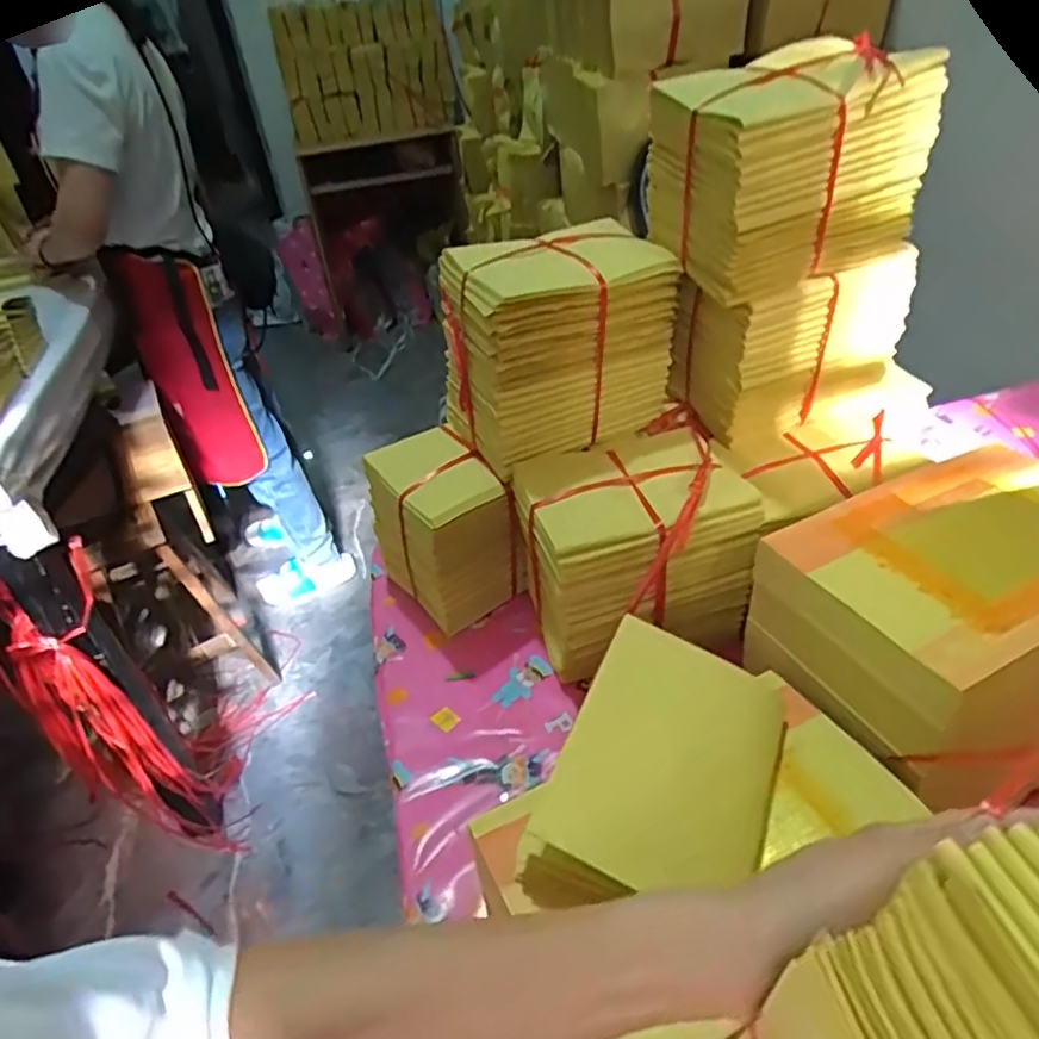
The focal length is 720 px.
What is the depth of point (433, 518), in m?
0.626
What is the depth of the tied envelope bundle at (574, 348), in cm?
61.8
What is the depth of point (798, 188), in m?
0.479
